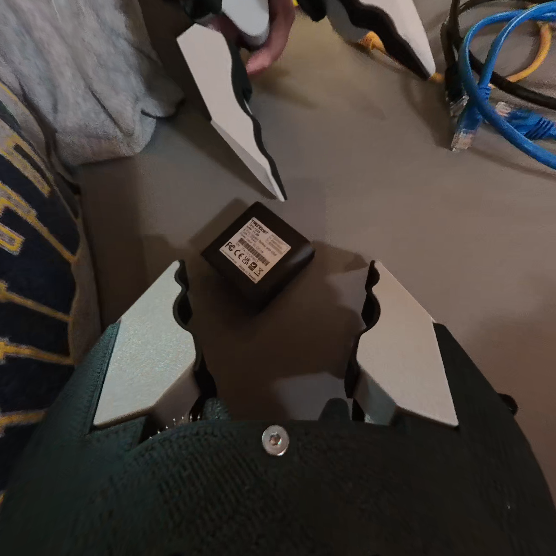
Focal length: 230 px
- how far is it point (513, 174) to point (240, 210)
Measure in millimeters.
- 193 millimeters
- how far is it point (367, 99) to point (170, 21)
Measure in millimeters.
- 151 millimeters
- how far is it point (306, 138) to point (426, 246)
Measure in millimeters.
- 124 millimeters
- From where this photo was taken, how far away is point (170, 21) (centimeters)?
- 12.4 centimeters
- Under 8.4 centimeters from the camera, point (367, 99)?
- No
